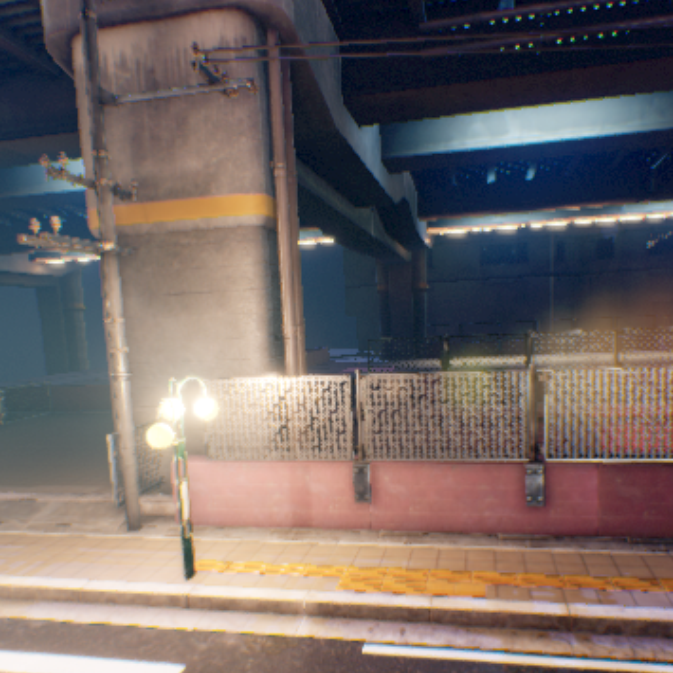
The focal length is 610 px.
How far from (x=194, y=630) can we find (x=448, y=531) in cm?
360

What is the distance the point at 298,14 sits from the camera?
10.7 metres

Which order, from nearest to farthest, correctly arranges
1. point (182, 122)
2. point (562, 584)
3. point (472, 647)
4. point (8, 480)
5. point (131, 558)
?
point (472, 647)
point (562, 584)
point (131, 558)
point (182, 122)
point (8, 480)

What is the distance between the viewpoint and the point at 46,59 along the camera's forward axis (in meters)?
15.1

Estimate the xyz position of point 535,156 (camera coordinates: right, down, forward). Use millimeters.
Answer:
(6321, -5590, 19687)

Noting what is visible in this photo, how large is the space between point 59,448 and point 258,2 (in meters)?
11.0

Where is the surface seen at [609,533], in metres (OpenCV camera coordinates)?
(3.57, 2.59, 7.63)

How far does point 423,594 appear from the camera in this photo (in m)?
6.36

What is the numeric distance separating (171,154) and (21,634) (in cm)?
741

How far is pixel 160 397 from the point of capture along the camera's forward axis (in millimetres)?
10690

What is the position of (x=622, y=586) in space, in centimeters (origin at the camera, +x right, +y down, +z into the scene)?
(309, 271, 625)

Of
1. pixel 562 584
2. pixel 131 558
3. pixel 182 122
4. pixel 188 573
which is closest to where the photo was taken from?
pixel 562 584

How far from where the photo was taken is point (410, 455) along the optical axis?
8017mm

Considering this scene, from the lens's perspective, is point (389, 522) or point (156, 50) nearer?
point (389, 522)

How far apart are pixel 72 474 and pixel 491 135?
14610mm

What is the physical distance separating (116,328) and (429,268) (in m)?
44.6

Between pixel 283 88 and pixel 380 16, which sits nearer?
pixel 283 88

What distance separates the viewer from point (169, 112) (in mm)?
10376

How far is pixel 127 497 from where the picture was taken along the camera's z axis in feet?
29.1

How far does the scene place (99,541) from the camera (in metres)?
8.61

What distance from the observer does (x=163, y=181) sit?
1045cm

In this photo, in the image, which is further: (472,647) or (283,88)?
(283,88)

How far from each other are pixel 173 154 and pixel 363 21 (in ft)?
19.8
